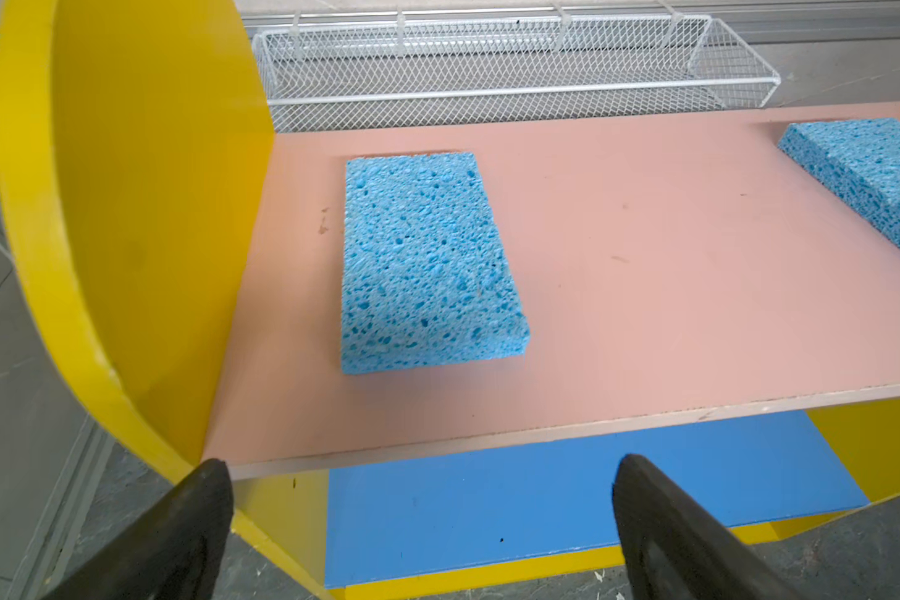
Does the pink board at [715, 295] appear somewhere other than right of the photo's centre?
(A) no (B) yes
(A)
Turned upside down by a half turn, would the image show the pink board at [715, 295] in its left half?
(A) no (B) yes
(B)
